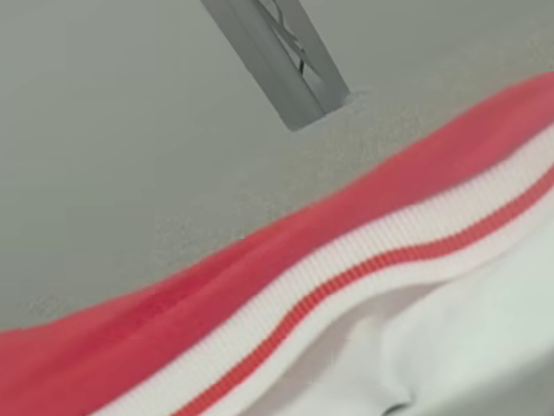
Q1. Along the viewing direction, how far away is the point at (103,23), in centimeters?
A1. 61.4 cm

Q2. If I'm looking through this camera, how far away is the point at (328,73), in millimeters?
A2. 637 mm

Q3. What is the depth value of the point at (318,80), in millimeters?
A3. 640 mm

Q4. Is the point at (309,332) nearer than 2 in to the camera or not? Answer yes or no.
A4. no

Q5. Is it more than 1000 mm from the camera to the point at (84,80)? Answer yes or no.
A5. no

